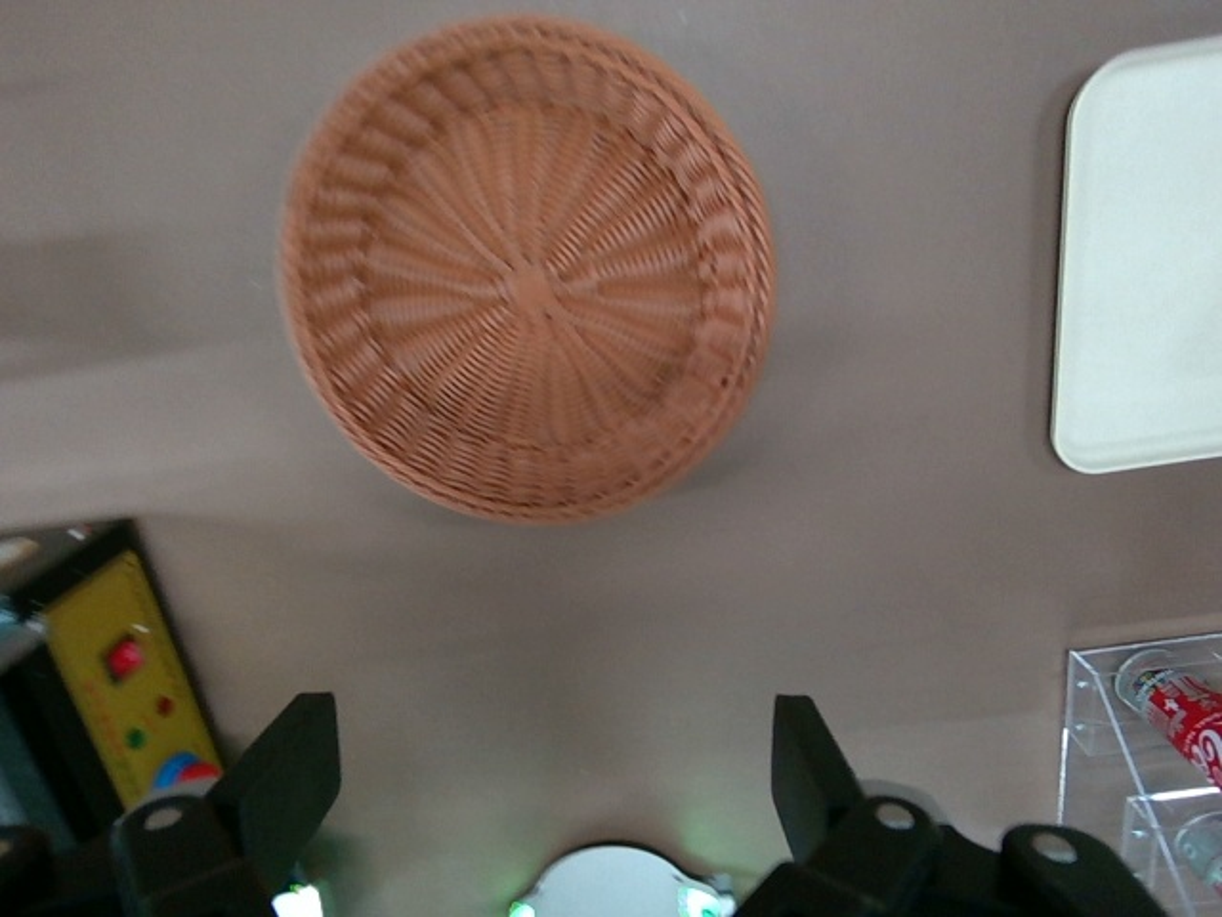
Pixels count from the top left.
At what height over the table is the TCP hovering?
The fingertips are 366 mm off the table.

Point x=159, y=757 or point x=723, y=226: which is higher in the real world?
Of point x=159, y=757 and point x=723, y=226, point x=159, y=757 is higher.

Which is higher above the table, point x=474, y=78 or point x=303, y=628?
Of point x=474, y=78 and point x=303, y=628, point x=474, y=78 is higher.

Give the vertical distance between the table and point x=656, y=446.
Point x=656, y=446 is 44 mm above the table.

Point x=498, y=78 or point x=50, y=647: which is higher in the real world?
Of point x=498, y=78 and point x=50, y=647, point x=50, y=647 is higher.

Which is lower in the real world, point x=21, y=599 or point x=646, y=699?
Of point x=21, y=599 and point x=646, y=699, point x=646, y=699 is lower.

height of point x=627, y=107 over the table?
Measured up from the table, point x=627, y=107 is at 30 mm.

